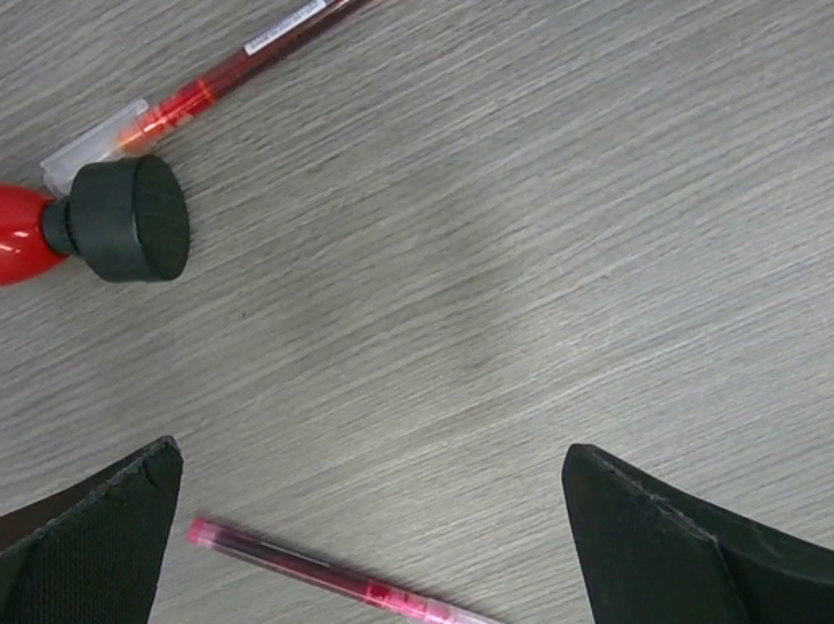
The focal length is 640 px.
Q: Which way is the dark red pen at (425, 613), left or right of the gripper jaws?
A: right
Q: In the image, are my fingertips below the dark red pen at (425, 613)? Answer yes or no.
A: no
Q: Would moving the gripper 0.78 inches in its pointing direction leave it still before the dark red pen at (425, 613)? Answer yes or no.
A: no
